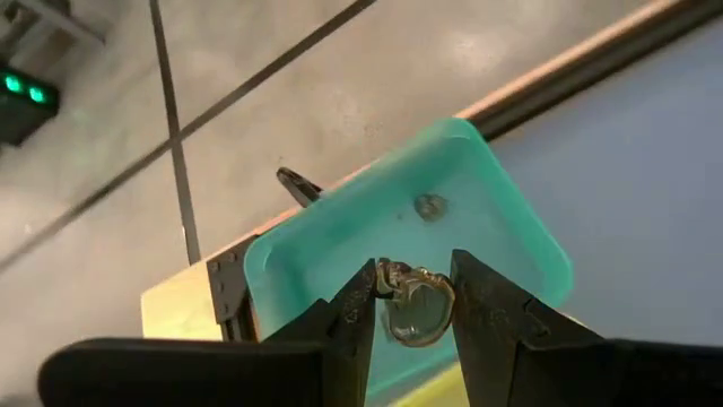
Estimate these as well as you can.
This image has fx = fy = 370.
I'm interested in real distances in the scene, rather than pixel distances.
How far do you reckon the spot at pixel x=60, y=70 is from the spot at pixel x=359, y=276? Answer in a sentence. The distance of the spot at pixel x=60, y=70 from the spot at pixel x=359, y=276 is about 3.27 m.
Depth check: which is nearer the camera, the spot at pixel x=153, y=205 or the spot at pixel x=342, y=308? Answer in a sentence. From the camera's viewpoint, the closer of the spot at pixel x=153, y=205 and the spot at pixel x=342, y=308 is the spot at pixel x=342, y=308.
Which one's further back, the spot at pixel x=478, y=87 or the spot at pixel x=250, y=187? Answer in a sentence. Of the two, the spot at pixel x=478, y=87 and the spot at pixel x=250, y=187, the farther is the spot at pixel x=250, y=187.
